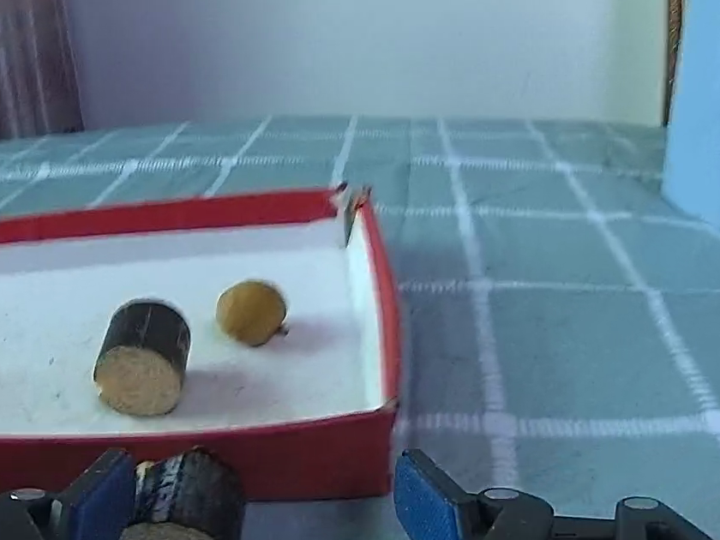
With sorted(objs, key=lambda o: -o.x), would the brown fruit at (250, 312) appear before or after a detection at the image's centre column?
after
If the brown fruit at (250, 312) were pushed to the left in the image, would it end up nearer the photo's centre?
no
